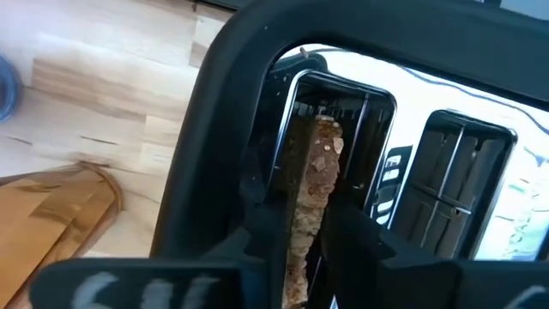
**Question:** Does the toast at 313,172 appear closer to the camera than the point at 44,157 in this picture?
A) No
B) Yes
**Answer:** B

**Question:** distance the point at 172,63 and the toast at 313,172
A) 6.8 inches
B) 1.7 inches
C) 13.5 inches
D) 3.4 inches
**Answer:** A

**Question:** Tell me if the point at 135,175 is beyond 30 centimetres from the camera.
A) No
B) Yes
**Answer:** A

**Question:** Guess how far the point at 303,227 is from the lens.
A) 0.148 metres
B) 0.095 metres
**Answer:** B

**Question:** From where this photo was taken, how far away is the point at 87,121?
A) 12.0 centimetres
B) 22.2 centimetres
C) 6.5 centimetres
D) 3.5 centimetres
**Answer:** B

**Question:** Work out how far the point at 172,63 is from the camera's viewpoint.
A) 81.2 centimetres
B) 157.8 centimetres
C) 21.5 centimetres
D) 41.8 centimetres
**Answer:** C

